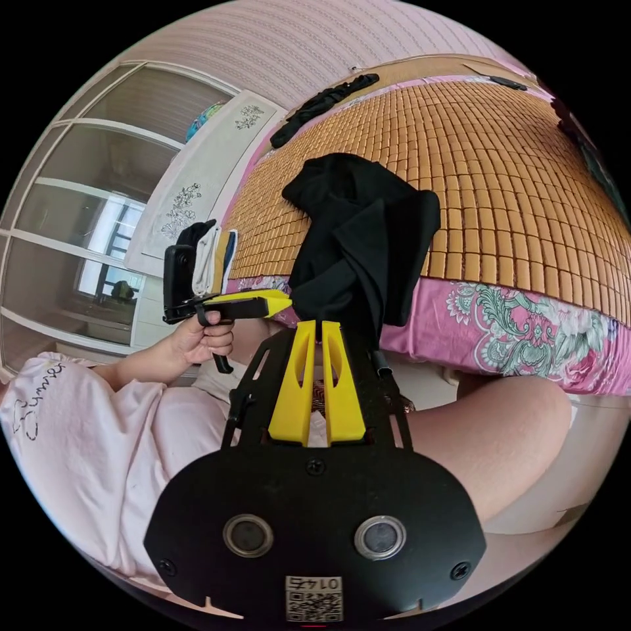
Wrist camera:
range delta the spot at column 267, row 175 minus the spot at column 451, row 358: 50.2 cm.
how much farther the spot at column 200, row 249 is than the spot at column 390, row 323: 32.8 cm.
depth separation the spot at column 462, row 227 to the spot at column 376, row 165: 8.9 cm.
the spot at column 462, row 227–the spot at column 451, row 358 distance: 17.3 cm.
